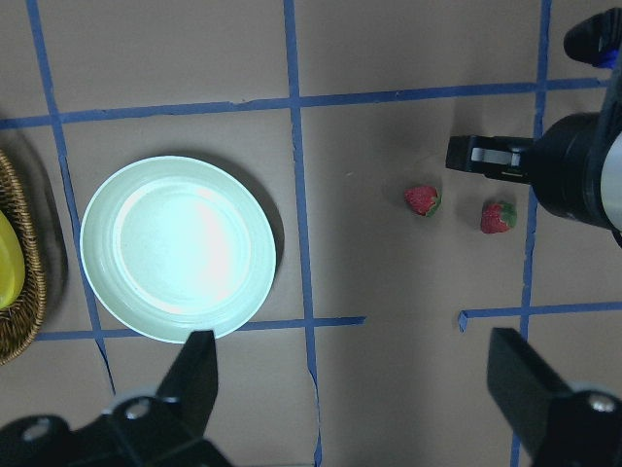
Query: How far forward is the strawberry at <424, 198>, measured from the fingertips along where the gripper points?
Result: 11.5 inches
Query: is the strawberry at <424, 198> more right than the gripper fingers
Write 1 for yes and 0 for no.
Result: 1
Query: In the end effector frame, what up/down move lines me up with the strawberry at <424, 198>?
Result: up by 0.4 inches
